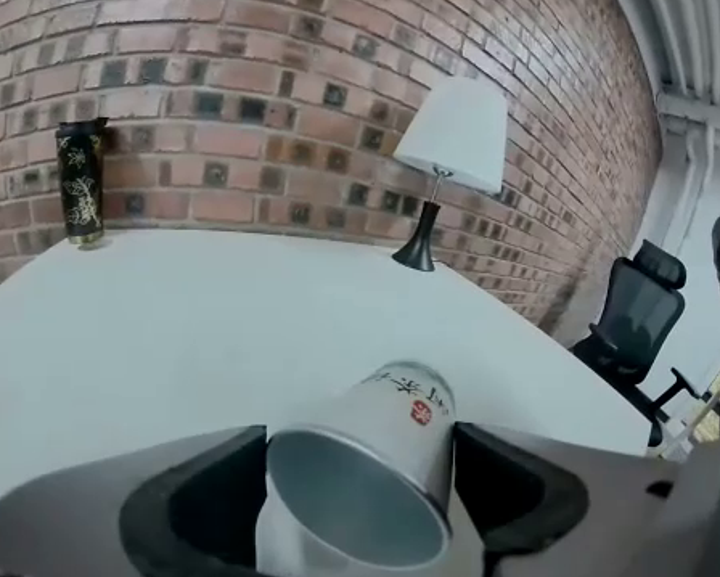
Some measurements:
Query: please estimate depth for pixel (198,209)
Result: 40.3 cm
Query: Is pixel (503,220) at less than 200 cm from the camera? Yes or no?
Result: yes
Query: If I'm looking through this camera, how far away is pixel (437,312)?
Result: 32.0 cm
